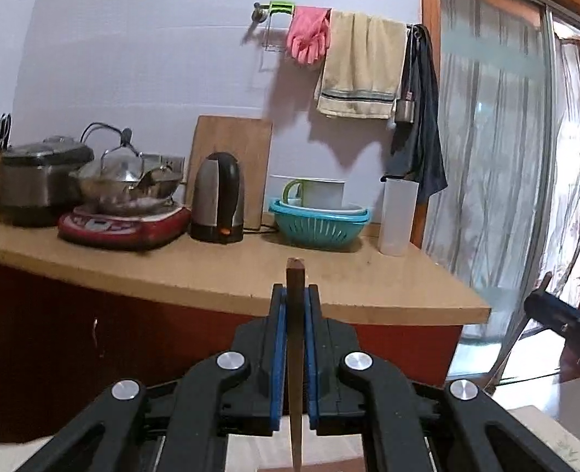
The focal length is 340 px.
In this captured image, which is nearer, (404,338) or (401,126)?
(404,338)

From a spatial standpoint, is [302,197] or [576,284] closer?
[302,197]

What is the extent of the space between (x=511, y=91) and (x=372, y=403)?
1679mm

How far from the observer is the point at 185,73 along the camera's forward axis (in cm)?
102.6

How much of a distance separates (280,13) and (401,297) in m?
0.948

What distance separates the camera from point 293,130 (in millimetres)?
1073

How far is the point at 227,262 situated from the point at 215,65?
70.4cm

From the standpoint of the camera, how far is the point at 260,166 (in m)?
1.052

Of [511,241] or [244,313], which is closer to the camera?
[244,313]

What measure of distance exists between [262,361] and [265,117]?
1071 millimetres

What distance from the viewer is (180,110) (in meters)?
1.054

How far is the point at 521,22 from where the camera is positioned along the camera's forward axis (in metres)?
1.132

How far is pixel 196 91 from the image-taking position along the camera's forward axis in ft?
3.417

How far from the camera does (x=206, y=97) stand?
1.046m

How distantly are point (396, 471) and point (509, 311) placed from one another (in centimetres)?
176.7

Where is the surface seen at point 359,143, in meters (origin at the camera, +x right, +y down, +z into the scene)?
(0.231, -0.306, 1.082)

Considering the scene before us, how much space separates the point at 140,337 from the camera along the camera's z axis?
620mm

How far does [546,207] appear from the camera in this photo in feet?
4.025

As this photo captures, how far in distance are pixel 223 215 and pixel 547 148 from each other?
1463 mm

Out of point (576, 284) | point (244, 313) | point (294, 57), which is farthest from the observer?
point (576, 284)

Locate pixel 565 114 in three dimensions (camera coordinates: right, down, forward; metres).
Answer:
(1.426, -0.595, 1.221)

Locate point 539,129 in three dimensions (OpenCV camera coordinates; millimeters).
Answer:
(1193, -486, 1228)

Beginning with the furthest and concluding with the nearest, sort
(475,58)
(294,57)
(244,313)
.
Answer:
(475,58), (294,57), (244,313)
